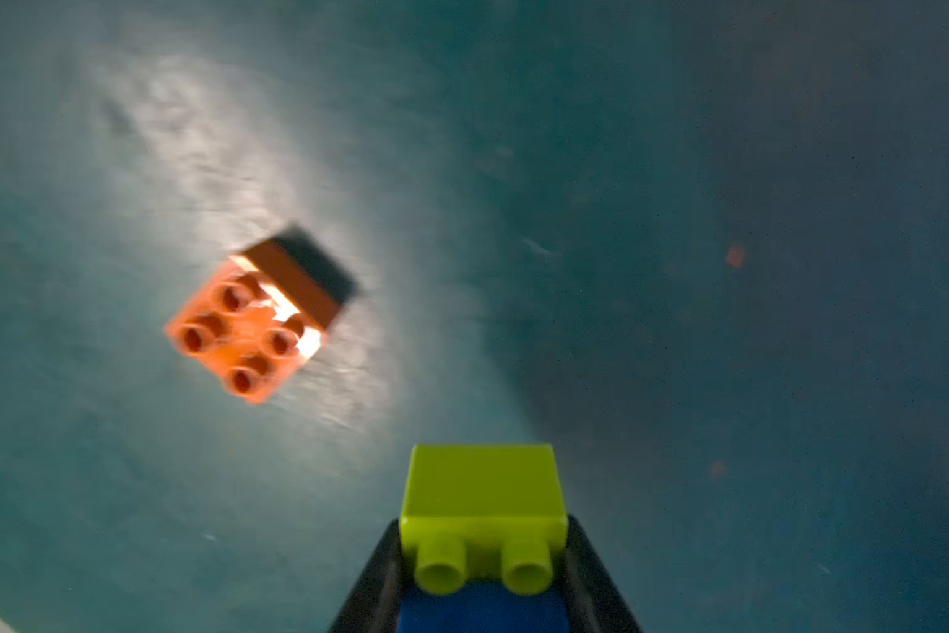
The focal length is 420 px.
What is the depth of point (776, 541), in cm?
17.9
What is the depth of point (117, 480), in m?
0.149
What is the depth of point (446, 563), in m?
0.076
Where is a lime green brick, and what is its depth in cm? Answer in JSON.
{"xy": [484, 522], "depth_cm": 8.0}
